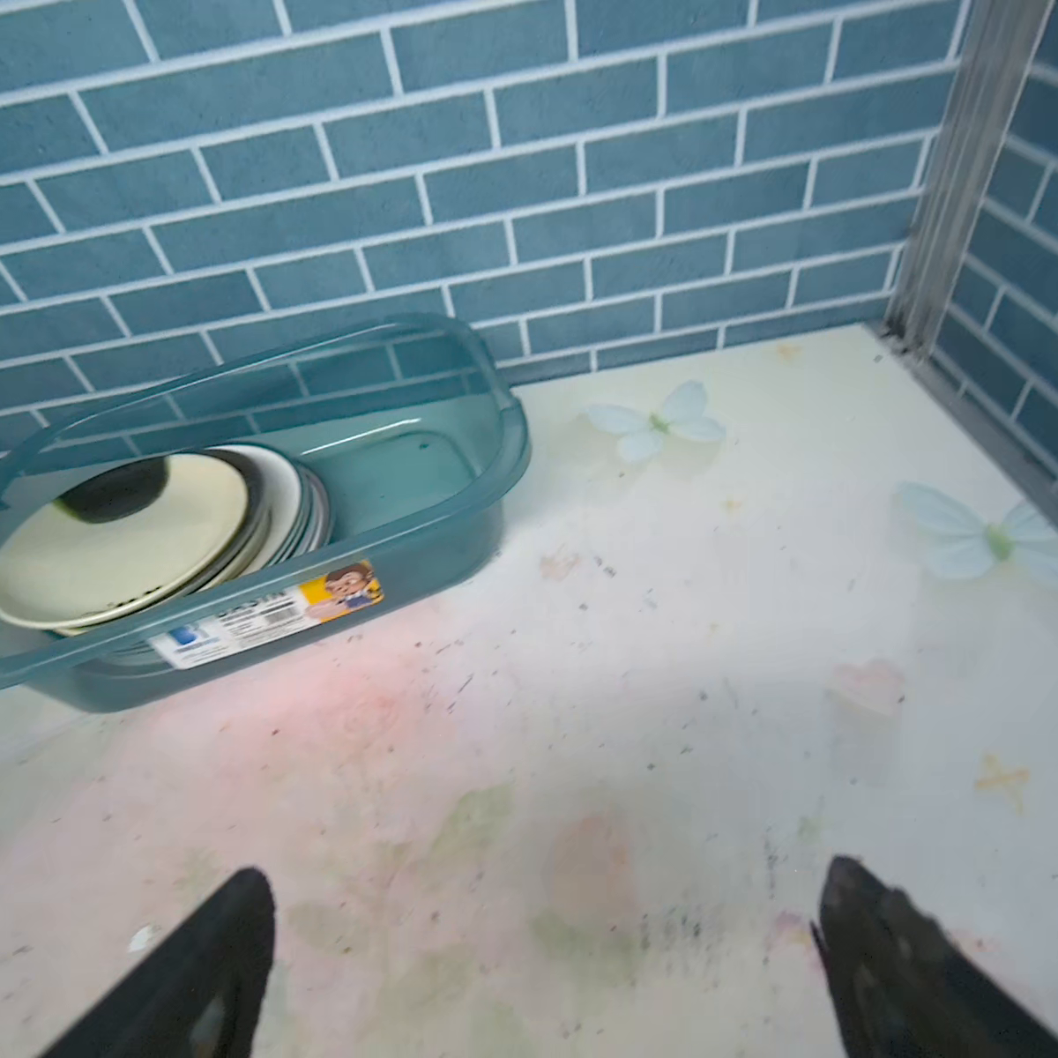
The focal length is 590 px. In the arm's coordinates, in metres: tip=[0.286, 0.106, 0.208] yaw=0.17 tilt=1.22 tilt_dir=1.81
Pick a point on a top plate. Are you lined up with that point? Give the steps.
Top plate: pixel (116, 548)
Going straight down, the gripper lands at: (616, 1043)
Offset right in the image ≈ -0.314 m
Offset up in the image ≈ 0.245 m
Image right, in the arm's axes = (cos(yaw), sin(yaw)) = (cos(0.17), sin(0.17)) = (0.986, 0.169)
Image up, in the arm's axes = (-sin(yaw), cos(yaw)) = (-0.169, 0.986)
Move = offset right × image right + offset up × image up = -0.314 × (0.986, 0.169) + 0.245 × (-0.169, 0.986) = (-0.351, 0.189) m
New position = tip + move = (0.286, 0.106) + (-0.351, 0.189) = (-0.065, 0.295) m
Distance to move = √((-0.351)² + 0.189²) = 0.399 m
Lined up (within 0.02 m)? 0.399 ≥ 0.02, so no
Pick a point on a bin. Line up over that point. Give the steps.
Bin: pixel (425, 477)
Going straight down, the gripper lands at: (616, 1043)
Offset right in the image ≈ -0.126 m
Offset up in the image ≈ 0.345 m
Image right, in the arm's axes = (cos(yaw), sin(yaw)) = (cos(0.17), sin(0.17)) = (0.986, 0.169)
Image up, in the arm's axes = (-sin(yaw), cos(yaw)) = (-0.169, 0.986)
Move = offset right × image right + offset up × image up = -0.126 × (0.986, 0.169) + 0.345 × (-0.169, 0.986) = (-0.183, 0.319) m
New position = tip + move = (0.286, 0.106) + (-0.183, 0.319) = (0.103, 0.425) m
Distance to move = √((-0.183)² + 0.319²) = 0.368 m
Already lined up (within 0.02 m)? 0.368 ≥ 0.02, so no
